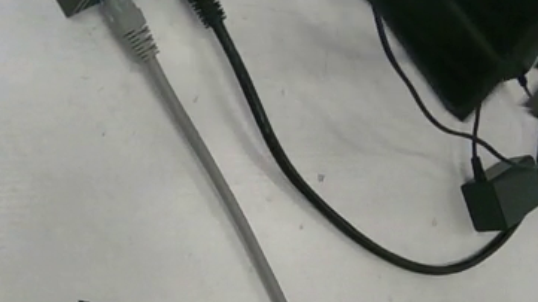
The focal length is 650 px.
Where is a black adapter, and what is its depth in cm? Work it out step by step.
Position in the image: (502, 192)
Endpoints: (502, 162), (504, 230)
Size in the image = sqrt((504 - 502)^2 + (230 - 162)^2) = 68 px
Real size ≈ 4.5 cm
Distance = focal length * real size / size in the image = 650 * 4.5 / 68 = 43.0 cm
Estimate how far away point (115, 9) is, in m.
0.29
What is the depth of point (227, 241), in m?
0.33
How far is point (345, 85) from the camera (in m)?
0.38
